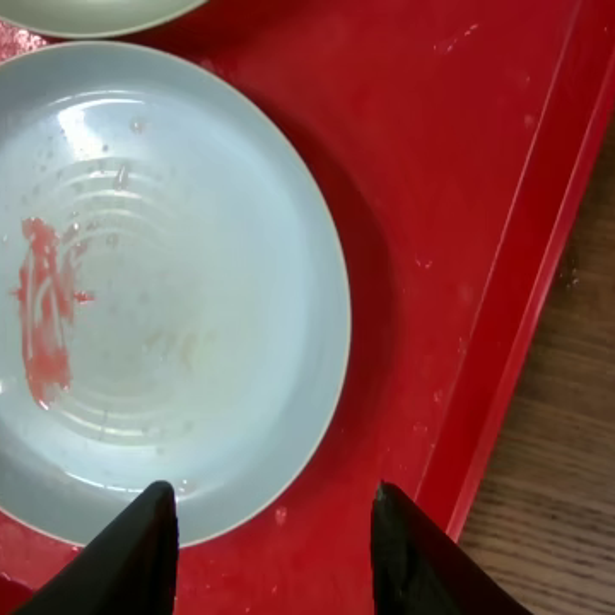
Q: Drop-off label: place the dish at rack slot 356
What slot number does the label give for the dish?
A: Slot 356
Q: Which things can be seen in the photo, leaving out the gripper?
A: Plate, part of another dish, red tray, wooden surface
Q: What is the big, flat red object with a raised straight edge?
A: A tray
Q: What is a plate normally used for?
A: A plate is normally used for serving and eating food.
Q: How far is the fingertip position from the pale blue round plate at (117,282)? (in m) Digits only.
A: 0.14
